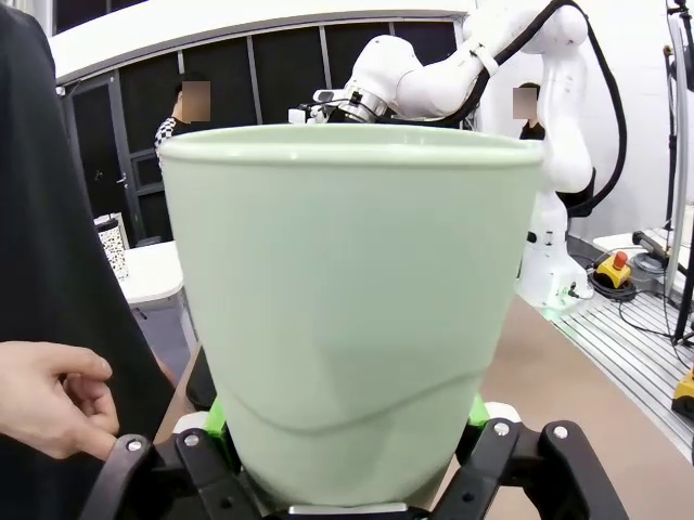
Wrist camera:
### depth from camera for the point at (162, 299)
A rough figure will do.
38 in

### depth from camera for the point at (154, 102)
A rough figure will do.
149 in

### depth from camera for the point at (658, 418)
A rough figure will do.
19 in

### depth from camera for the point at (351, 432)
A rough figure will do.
3 in

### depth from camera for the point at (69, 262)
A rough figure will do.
14 in

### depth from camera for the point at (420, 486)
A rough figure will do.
4 in

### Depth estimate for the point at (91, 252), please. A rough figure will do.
16 in

